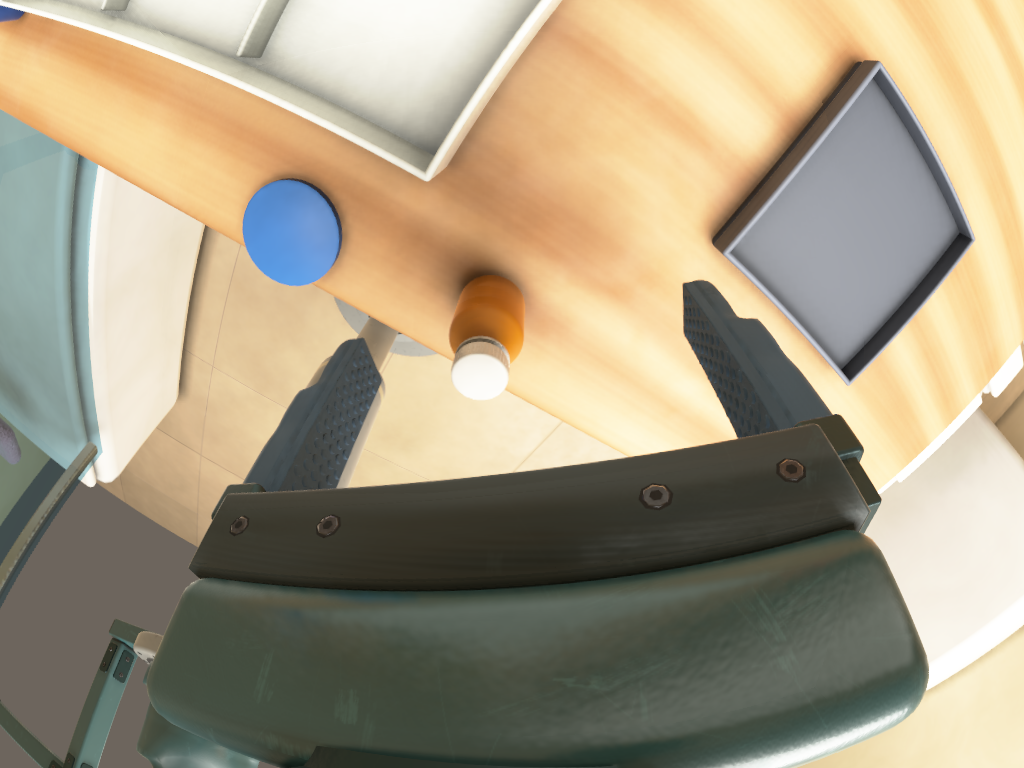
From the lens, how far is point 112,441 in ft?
2.782

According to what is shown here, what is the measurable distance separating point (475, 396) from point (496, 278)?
59 mm

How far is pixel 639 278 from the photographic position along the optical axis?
0.193 m

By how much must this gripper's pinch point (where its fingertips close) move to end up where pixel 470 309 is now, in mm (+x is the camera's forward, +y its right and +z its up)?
(16, -19, 11)

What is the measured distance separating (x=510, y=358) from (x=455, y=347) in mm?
22

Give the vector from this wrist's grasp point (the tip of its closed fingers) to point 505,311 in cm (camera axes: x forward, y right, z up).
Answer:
(1.7, -0.6, 1.0)

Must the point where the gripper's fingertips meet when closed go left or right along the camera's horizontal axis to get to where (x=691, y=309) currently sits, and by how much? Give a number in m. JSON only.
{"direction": "right", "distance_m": 0.052}

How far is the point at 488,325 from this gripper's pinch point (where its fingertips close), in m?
0.018

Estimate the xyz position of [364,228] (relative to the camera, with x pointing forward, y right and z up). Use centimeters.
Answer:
(18.3, -6.5, 6.9)

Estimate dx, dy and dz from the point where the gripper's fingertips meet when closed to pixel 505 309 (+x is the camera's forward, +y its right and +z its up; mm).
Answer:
(18, -6, 11)

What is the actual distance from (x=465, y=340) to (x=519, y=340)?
0.079 feet

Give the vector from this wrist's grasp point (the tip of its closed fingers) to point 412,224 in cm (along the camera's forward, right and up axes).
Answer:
(3.0, -4.6, 5.1)

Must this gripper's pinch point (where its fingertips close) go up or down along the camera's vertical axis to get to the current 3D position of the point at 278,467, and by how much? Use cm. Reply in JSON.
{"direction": "down", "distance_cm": 3.8}

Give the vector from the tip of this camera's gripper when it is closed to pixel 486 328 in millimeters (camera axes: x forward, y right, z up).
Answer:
(13, -13, 3)

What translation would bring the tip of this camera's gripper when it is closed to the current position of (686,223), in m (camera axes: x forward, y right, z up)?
(0.024, 0.072, 0.052)

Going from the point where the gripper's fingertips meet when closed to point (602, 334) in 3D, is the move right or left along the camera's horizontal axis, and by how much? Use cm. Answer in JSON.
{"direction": "right", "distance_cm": 4.0}

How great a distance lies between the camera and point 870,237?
0.162 meters

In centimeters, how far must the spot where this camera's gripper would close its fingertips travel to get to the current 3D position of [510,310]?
2.3

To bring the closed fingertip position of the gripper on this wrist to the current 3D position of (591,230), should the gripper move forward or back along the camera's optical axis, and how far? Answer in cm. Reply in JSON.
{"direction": "forward", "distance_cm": 2.9}

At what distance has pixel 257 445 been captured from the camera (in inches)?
54.59
